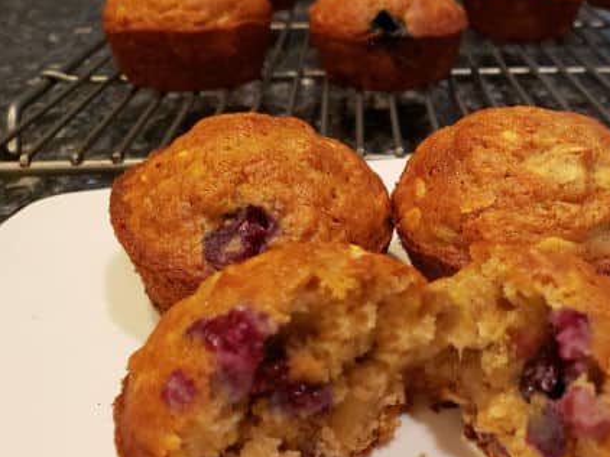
**Question:** What's the range from the camera to the muffin top at (245, 194)?
**Answer:** 11.8 in.

**Question:** What's the range from the camera to the spot at pixel (461, 252)?
**Answer:** 12.0 in.

**Question:** What's the range from the camera to the spot at pixel (268, 323)?
**Answer:** 9.8 in.

**Question:** What's the range from the camera to the spot at pixel (344, 449)?
**Answer:** 10.9 in.

**Question:** What's the range from the camera to the spot at pixel (200, 421)?
**Answer:** 9.7 in.

